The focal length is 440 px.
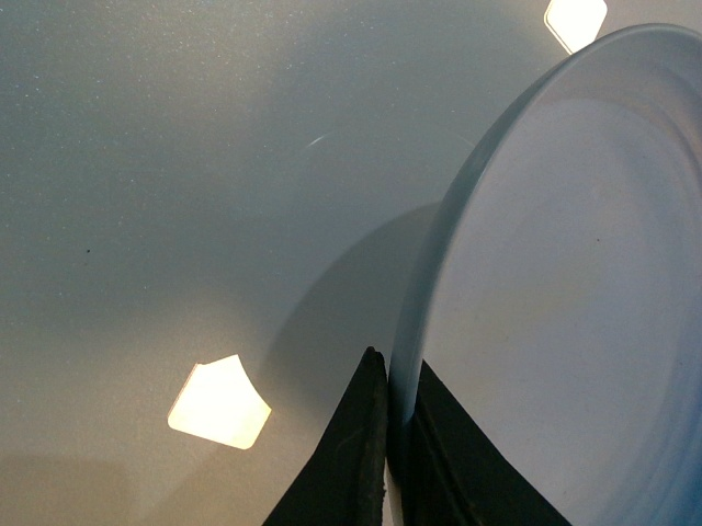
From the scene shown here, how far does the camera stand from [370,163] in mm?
162

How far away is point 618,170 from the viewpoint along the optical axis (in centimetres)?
14.9

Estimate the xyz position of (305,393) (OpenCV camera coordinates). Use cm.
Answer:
(-1.6, 4.5, 15.7)

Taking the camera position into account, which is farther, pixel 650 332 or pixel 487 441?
pixel 650 332

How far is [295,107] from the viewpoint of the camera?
15.0 centimetres

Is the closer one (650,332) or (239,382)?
(239,382)

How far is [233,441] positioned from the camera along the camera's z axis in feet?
0.482

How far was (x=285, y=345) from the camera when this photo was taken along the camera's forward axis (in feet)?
0.502

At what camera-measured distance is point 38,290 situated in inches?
4.77

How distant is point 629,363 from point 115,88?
0.202 metres

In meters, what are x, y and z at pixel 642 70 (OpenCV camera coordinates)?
(0.089, -0.061, 0.133)

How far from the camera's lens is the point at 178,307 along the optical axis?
0.138 m

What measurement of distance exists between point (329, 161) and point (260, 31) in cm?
4.8

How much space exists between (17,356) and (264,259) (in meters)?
0.075

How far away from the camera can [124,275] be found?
13.0 cm

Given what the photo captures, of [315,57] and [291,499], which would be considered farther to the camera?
[315,57]

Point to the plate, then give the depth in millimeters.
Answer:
[548,307], 138 millimeters

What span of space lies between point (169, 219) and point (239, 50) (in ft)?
0.195
